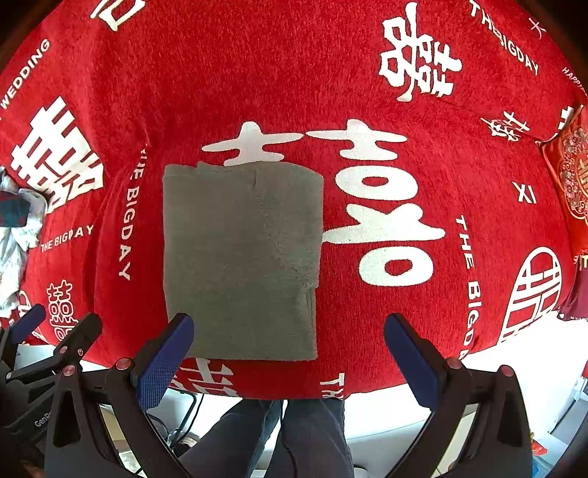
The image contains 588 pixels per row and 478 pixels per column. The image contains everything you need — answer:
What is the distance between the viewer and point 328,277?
0.974ft

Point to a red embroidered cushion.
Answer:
[570,173]

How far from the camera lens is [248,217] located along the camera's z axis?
27.4cm

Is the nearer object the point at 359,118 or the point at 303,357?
the point at 303,357

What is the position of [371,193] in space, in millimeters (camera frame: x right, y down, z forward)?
(124, -83, 317)

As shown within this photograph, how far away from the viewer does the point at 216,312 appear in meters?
0.262

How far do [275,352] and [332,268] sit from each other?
13.1 cm

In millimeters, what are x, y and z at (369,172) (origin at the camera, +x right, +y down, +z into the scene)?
(126, -120, 325)

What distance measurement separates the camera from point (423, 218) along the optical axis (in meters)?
0.305

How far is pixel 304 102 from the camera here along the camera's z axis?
0.328m

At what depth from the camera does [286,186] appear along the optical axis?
0.285 meters

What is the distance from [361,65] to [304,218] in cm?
25.8

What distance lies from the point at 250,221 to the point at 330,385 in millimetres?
260

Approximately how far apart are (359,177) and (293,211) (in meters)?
0.130

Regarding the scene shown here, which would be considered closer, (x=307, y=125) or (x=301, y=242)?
(x=301, y=242)

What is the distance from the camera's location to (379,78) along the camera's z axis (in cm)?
26.7

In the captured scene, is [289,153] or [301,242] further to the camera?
[289,153]

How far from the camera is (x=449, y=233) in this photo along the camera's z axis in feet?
0.989
